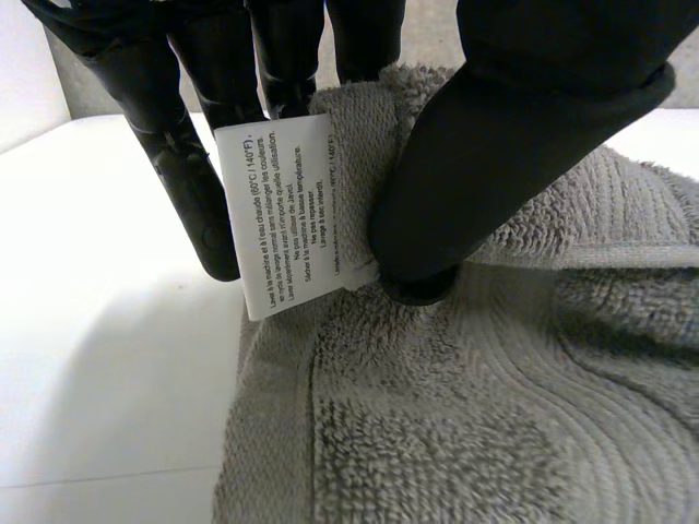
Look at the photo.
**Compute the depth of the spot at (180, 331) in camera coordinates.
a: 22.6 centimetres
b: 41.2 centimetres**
a

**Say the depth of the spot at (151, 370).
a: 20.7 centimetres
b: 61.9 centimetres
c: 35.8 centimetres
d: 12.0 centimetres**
a

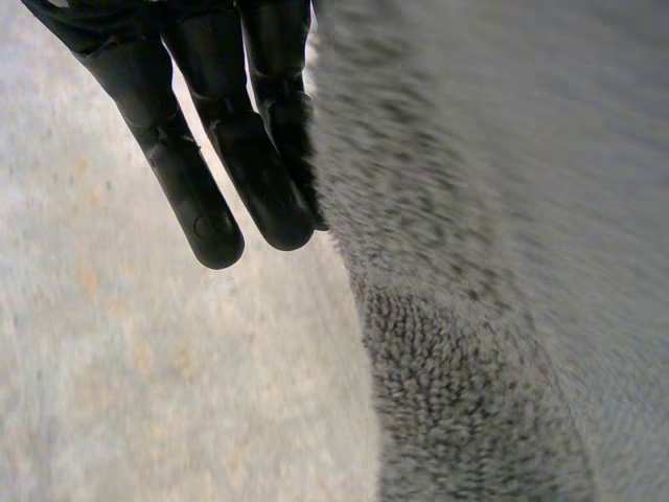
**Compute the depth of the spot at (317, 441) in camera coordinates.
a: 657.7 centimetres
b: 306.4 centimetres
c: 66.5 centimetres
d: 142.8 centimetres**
c

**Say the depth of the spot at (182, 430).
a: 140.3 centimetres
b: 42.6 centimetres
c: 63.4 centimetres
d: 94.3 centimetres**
c

